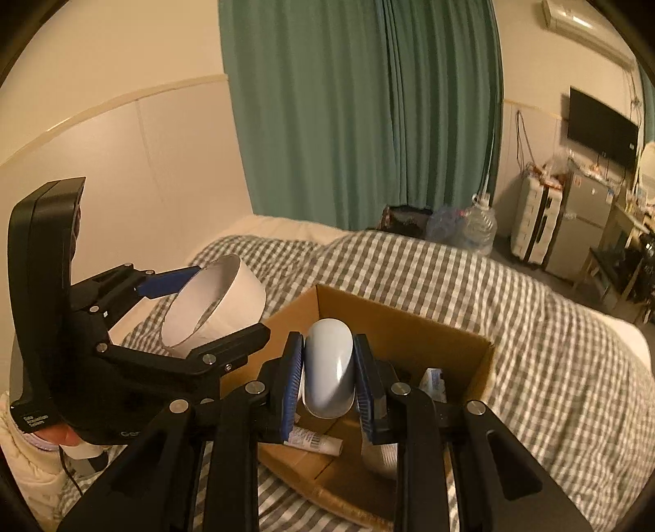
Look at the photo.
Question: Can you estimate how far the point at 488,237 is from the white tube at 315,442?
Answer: roughly 157.6 cm

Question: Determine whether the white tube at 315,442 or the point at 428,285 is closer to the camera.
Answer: Closer: the white tube at 315,442

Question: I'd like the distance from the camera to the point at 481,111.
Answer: Close to 139.6 cm.

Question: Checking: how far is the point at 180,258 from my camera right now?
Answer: Roughly 70.5 cm.

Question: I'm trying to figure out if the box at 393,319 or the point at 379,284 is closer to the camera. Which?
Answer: It's the box at 393,319.

